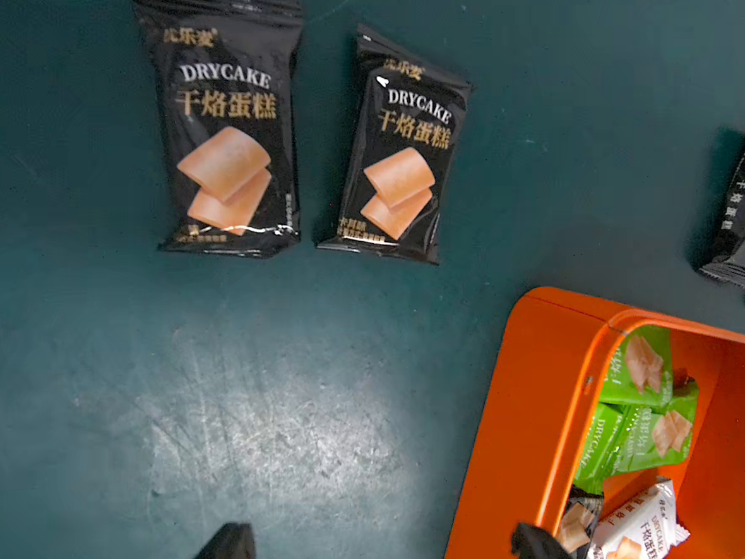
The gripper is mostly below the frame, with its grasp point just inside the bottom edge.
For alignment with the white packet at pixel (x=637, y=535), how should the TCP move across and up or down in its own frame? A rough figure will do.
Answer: To center the white packet at pixel (x=637, y=535) on the tool axis, the gripper moves 157 mm to the right and 146 mm down.
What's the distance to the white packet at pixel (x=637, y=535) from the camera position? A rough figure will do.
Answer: Roughly 263 mm from the viewpoint.
